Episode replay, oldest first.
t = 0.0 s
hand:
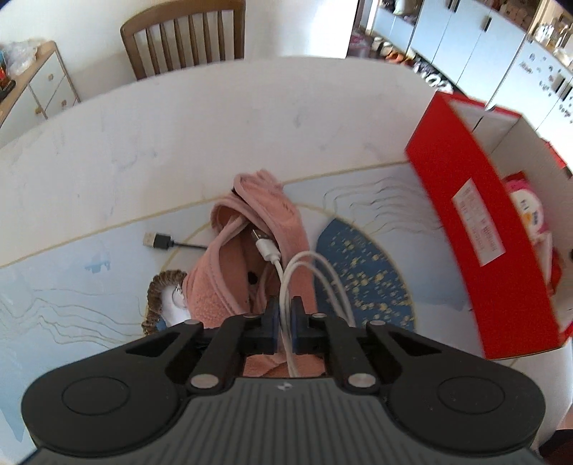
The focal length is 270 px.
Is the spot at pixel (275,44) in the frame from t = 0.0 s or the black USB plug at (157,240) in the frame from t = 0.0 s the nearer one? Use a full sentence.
Comparing the spot at pixel (275,44) in the frame from t = 0.0 s and the black USB plug at (157,240) in the frame from t = 0.0 s, the smaller distance from the camera belongs to the black USB plug at (157,240) in the frame from t = 0.0 s.

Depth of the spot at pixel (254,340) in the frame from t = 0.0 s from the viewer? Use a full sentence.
Looking through the camera, the spot at pixel (254,340) in the frame from t = 0.0 s is about 9.0 cm away.

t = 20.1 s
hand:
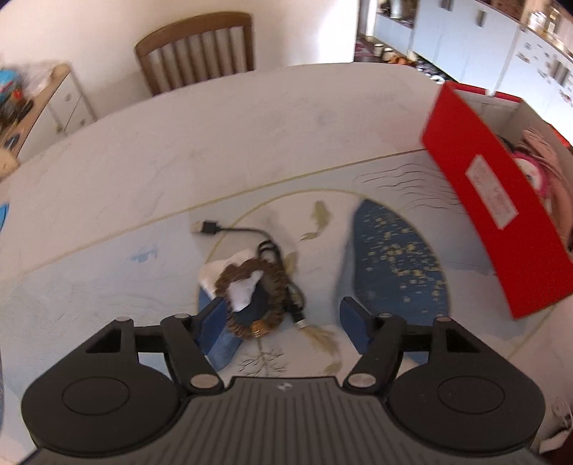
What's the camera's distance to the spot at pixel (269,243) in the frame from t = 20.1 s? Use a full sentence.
The spot at pixel (269,243) in the frame from t = 20.1 s lies at roughly 26.5 cm from the camera.

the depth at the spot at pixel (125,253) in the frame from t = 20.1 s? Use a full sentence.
The depth of the spot at pixel (125,253) in the frame from t = 20.1 s is 26.3 cm.

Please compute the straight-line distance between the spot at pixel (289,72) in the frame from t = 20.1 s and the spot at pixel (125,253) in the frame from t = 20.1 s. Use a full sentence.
Between the spot at pixel (289,72) in the frame from t = 20.1 s and the spot at pixel (125,253) in the frame from t = 20.1 s, the distance is 42.3 cm.

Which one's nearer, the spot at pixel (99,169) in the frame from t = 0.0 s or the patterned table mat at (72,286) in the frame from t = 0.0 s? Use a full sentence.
Looking at the spot at pixel (99,169) in the frame from t = 0.0 s and the patterned table mat at (72,286) in the frame from t = 0.0 s, the camera sits closer to the patterned table mat at (72,286) in the frame from t = 0.0 s.

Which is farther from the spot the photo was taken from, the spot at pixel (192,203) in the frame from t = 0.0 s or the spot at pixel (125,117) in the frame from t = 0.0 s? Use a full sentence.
Measured from the camera, the farther of the spot at pixel (192,203) in the frame from t = 0.0 s and the spot at pixel (125,117) in the frame from t = 0.0 s is the spot at pixel (125,117) in the frame from t = 0.0 s.

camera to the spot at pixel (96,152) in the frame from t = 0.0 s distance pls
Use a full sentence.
The spot at pixel (96,152) in the frame from t = 0.0 s appears at a camera distance of 29.4 cm.

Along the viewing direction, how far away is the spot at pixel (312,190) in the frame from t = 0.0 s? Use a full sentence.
Looking through the camera, the spot at pixel (312,190) in the frame from t = 0.0 s is about 28.2 cm away.

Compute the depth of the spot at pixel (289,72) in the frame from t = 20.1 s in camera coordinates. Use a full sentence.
Looking through the camera, the spot at pixel (289,72) in the frame from t = 20.1 s is about 44.1 cm away.

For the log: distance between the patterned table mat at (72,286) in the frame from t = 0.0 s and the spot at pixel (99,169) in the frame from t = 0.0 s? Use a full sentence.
From the patterned table mat at (72,286) in the frame from t = 0.0 s to the spot at pixel (99,169) in the frame from t = 0.0 s it is 15.7 cm.

